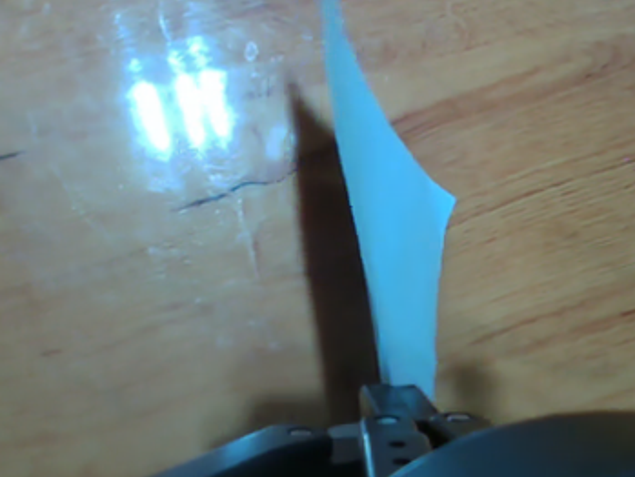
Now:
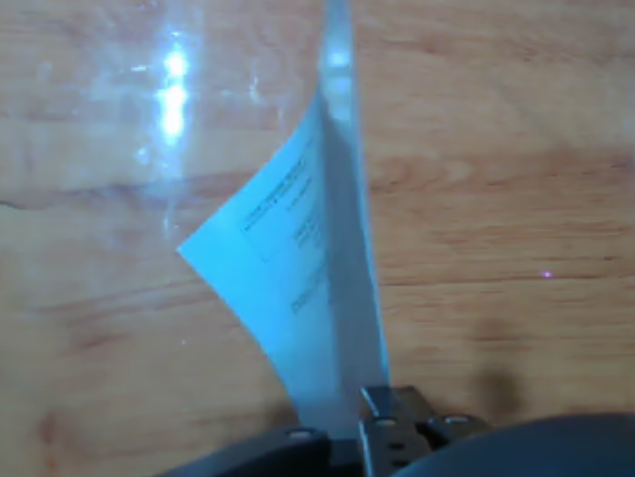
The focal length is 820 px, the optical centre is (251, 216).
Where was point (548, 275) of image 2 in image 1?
out of view
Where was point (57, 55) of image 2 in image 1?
[259, 32]
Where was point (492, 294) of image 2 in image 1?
out of view
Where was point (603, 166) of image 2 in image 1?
out of view
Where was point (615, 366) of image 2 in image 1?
out of view
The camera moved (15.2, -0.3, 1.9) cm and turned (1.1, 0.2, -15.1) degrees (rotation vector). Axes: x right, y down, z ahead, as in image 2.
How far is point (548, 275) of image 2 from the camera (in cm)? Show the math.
Match in image 1: out of view, so can't triangulate
Depth by eye: about 52.2 cm
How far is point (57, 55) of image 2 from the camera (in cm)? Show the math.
Match in image 1: (259, 32)
Lens distortion: small
Without the rotation = (259, 32) rotated by (-1.1, -0.2, 15.1) degrees = (302, 56)
Shift in x = 302 - 57 = 245 px
Pixels from centre = 302 - 251 = 51 px
Depth = (focal length * move right - pixels from centre * move ahead) / shift = (820 * 15.2 - 51 * 1.9) / 245 = (12464 - 96.9) / 245 = 12367.1 / 245 = 50.5 cm
